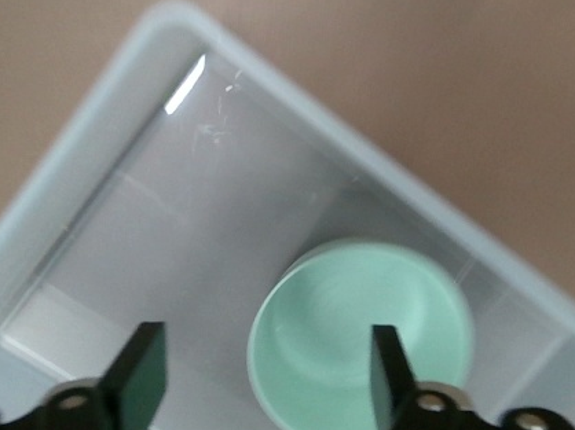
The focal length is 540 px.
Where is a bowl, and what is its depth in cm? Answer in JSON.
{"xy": [339, 353], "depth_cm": 34.3}
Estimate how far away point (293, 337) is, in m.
0.336
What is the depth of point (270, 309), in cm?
32.5
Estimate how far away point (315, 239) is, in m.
0.329
